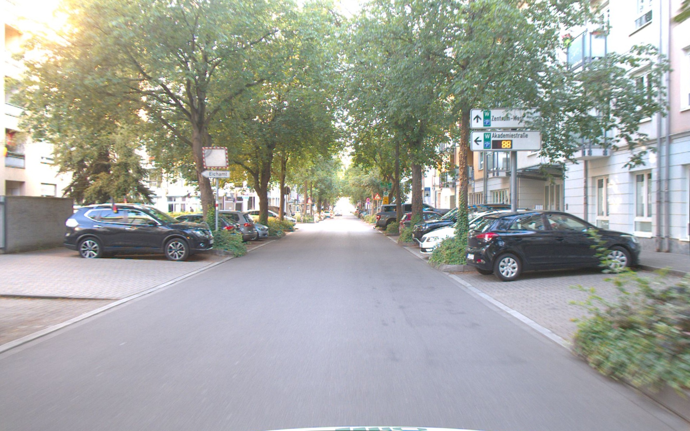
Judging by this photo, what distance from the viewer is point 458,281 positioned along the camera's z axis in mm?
13466

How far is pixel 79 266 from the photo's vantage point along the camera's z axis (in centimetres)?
1590

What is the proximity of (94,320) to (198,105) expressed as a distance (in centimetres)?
1340

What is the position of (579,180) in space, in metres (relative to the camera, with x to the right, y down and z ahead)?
(9.14, -1.19, 23.19)

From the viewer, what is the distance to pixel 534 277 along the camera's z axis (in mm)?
13313

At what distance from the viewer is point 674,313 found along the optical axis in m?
5.40

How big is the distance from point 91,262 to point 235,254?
493 cm

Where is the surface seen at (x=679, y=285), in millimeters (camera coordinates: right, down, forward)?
(3490, 746, 6155)

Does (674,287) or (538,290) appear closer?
(674,287)

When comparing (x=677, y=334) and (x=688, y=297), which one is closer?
(x=677, y=334)

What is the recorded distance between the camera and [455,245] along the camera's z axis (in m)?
16.8

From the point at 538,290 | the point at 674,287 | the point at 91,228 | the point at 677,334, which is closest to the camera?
the point at 677,334

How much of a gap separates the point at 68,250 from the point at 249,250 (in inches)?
262

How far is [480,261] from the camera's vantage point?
1323cm

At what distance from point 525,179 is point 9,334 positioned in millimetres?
27357

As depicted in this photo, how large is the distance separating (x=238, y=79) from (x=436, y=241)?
368 inches

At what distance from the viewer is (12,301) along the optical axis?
10.6 metres

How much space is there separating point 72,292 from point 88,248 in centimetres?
755

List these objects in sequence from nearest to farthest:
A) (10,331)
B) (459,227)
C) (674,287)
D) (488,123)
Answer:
(674,287) → (10,331) → (488,123) → (459,227)

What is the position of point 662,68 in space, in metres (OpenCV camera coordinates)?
(7.35, -3.24, 13.69)

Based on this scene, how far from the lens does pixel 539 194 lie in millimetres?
31041

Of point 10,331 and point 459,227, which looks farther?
point 459,227

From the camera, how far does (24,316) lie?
9.13 metres
